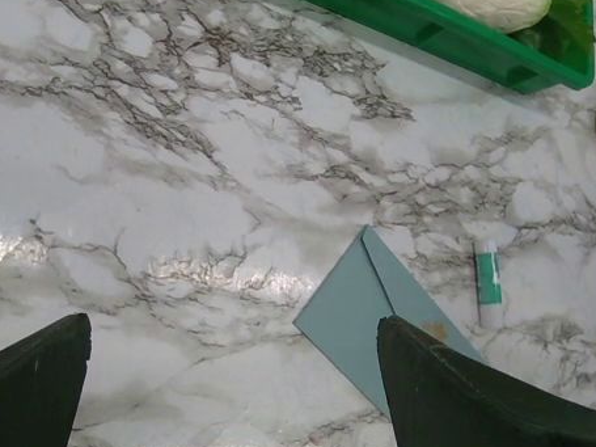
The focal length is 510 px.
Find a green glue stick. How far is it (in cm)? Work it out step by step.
Pixel: (490, 298)
Edge pixels: (486, 240), (491, 327)
Span in pixels = sqrt((491 - 486)^2 + (327 - 240)^2) = 87 px
True span ≈ 8.4 cm
Distance = focal length * true span / span in pixels = 510 * 8.4 / 87 = 49.2 cm
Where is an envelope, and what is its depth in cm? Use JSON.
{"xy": [368, 287], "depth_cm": 42.8}
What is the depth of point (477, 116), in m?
0.508
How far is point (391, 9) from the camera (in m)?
0.419
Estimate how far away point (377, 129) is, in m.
0.449
